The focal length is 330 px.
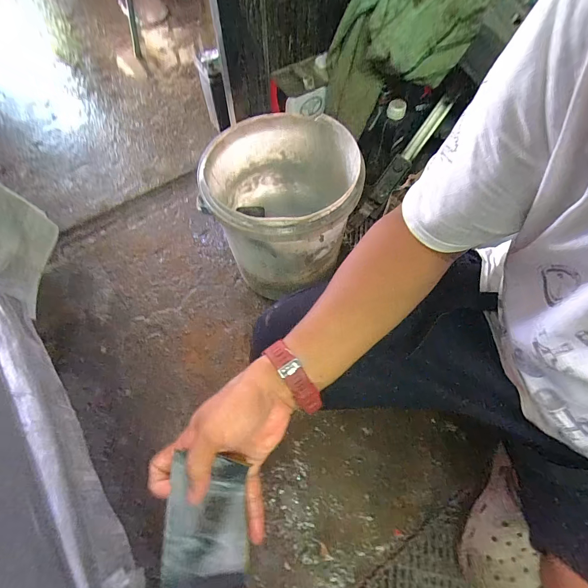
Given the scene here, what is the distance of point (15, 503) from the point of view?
335 millimetres

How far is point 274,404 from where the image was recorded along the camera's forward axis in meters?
0.313

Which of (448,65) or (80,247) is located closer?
(448,65)

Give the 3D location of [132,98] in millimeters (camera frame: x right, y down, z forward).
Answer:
(-493, -598, 1021)

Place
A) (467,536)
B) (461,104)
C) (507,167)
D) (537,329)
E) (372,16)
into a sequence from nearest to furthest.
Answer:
(507,167) < (537,329) < (467,536) < (372,16) < (461,104)

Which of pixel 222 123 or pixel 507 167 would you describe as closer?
pixel 507 167

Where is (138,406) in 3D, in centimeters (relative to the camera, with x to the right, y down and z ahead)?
(-32.8, 23.7, 70.3)

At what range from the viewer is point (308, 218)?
1.712ft

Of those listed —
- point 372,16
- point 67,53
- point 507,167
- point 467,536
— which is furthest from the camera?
point 67,53

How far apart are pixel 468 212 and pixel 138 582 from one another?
568mm

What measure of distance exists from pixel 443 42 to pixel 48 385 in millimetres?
896

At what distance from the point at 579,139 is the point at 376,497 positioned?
0.644 metres

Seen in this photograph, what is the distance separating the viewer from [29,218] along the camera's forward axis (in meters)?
0.640

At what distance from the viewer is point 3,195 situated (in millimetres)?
593

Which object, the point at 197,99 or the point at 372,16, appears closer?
the point at 372,16

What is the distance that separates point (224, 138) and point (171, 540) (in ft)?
1.890

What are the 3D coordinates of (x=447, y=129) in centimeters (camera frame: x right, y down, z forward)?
(36.8, -39.5, 80.0)

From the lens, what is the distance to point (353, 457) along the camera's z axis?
2.178ft

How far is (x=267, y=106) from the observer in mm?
995

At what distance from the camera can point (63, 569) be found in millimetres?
339

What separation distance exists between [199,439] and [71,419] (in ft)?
1.190

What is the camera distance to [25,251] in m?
0.626

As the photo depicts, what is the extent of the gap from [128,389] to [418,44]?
896 mm
